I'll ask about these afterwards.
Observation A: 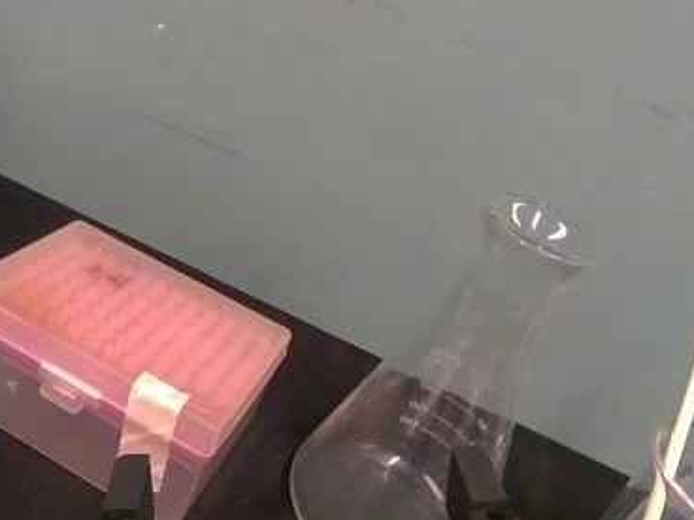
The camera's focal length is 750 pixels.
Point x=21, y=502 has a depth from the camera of 0.261 meters.
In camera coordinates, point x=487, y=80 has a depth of 0.612 meters.
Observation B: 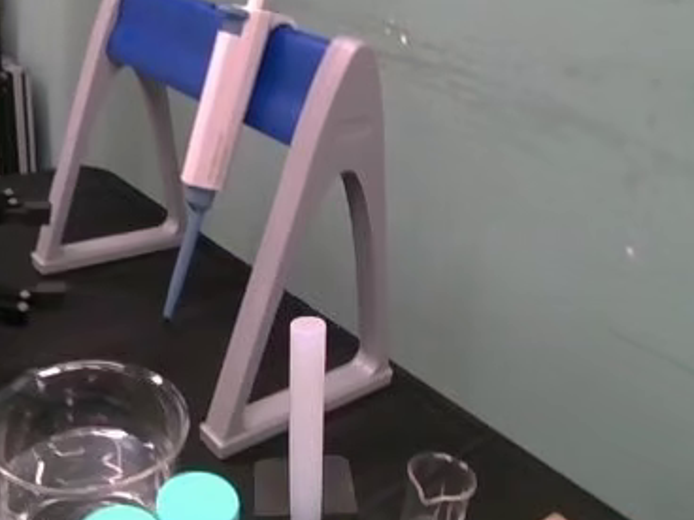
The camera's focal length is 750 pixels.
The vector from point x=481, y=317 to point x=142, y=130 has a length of 0.783 meters.
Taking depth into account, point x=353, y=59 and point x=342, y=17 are 0.529 meters apart.
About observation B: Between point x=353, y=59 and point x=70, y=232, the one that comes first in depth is point x=353, y=59.
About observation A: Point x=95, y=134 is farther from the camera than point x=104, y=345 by 0.434 meters.
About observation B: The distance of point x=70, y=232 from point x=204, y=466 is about 0.360 meters.
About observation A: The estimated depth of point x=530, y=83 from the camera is 0.605 meters.
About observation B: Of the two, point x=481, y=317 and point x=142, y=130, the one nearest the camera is point x=481, y=317.
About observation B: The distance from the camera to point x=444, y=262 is 0.899 meters.
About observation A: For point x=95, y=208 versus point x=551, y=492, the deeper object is point x=95, y=208.
